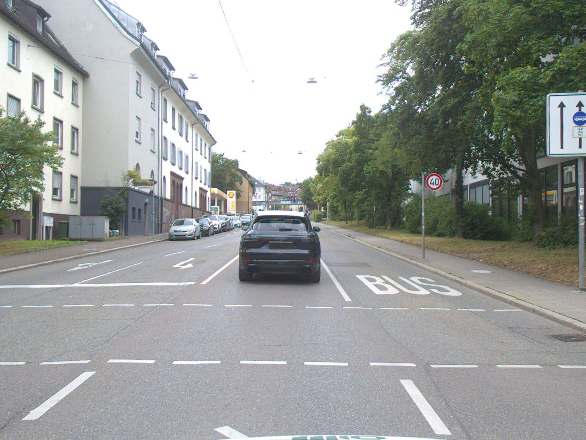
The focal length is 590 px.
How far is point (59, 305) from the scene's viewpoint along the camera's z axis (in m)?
10.8

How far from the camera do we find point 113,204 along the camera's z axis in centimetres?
3677

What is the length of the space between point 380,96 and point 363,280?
1686cm

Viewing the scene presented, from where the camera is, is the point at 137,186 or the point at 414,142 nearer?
the point at 414,142

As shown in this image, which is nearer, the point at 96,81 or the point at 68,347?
the point at 68,347

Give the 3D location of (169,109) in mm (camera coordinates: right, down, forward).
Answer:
(-10712, -9118, 51667)

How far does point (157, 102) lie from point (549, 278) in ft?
126

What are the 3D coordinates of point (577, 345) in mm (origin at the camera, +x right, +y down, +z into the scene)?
(3697, 1556, 7620)

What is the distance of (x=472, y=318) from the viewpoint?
9462mm

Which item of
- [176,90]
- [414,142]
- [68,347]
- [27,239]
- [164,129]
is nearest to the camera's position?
[68,347]

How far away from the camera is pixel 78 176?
3813 cm

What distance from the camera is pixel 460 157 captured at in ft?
76.5

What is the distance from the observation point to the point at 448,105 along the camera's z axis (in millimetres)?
21594

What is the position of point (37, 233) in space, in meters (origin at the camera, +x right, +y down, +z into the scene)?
(-13.82, 0.70, 32.39)

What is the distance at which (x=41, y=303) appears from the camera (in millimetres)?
11095

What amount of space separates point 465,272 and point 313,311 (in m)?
7.69

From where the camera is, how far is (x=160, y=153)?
158 ft

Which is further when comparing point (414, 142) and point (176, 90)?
point (176, 90)

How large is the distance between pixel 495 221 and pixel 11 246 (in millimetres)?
23601

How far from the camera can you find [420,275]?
55.2 ft

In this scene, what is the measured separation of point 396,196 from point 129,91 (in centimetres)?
2331

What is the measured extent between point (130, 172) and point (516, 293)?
28.9 m

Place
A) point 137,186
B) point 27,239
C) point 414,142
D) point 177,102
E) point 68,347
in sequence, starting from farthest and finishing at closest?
1. point 177,102
2. point 137,186
3. point 27,239
4. point 414,142
5. point 68,347
